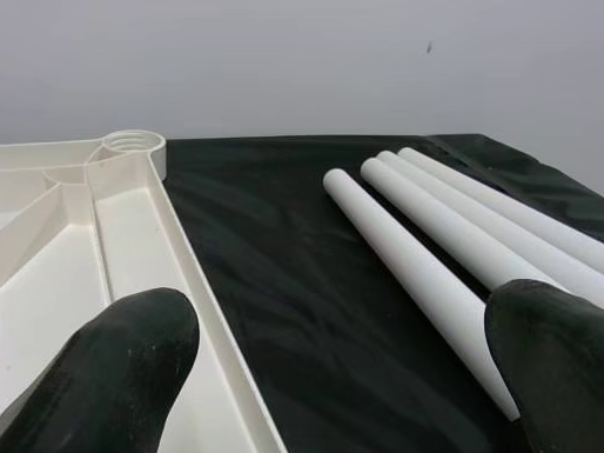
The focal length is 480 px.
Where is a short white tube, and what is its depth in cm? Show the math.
Position in the image: (445, 300)
Edge pixels: (414, 301), (450, 273)
Apparent size = √((450 − 414)² + (301 − 273)²) = 46 px
Physical size ≈ 2.7 cm
Distance from the camera = focal length × physical size ÷ apparent size = 480 × 2.7 ÷ 46 = 28.2 cm
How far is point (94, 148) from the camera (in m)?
0.375
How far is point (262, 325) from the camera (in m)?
0.273
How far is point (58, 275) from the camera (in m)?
0.274
